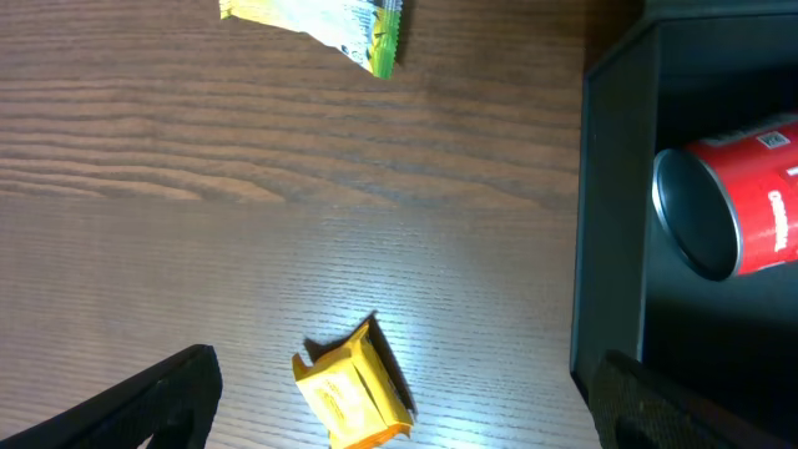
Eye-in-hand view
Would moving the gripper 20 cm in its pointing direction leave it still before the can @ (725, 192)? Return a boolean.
false

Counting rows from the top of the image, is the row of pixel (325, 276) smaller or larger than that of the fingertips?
smaller

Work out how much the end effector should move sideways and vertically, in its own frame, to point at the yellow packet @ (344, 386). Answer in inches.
left by 1.3 in / down by 4.9 in

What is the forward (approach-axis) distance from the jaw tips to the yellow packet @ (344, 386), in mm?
around 106 mm

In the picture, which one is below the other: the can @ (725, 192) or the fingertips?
the fingertips

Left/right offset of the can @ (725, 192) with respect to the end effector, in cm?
right by 13.4 cm

